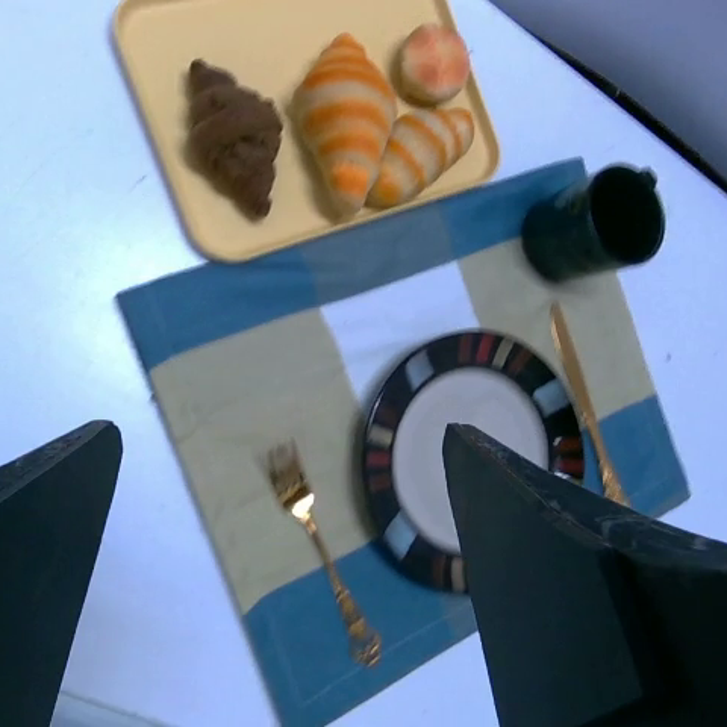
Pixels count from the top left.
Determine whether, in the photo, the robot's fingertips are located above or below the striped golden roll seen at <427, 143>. Below
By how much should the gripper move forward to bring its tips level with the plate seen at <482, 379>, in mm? About 245 millimetres
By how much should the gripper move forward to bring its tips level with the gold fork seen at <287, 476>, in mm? About 149 millimetres
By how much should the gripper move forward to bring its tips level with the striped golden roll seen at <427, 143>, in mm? About 380 millimetres
